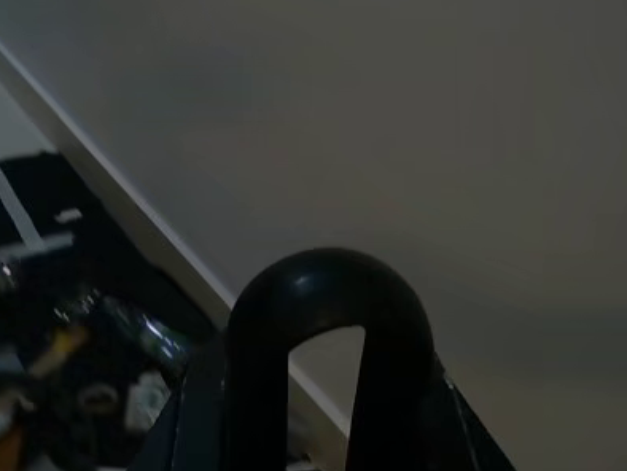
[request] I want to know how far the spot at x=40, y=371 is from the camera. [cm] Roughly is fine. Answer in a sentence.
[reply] The depth is 91 cm.
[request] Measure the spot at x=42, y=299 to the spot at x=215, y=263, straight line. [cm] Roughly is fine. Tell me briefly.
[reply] Straight line: 29 cm.
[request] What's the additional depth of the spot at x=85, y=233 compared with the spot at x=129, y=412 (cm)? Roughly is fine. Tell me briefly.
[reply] 28 cm, approximately.
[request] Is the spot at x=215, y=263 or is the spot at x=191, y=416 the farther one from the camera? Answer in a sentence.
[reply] That would be the spot at x=215, y=263.
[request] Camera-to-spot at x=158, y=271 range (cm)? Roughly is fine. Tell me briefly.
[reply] 113 cm from the camera.
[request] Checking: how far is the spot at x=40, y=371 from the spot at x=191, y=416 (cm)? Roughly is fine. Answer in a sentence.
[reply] They're about 93 cm apart.
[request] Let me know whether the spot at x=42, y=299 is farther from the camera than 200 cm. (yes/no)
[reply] no
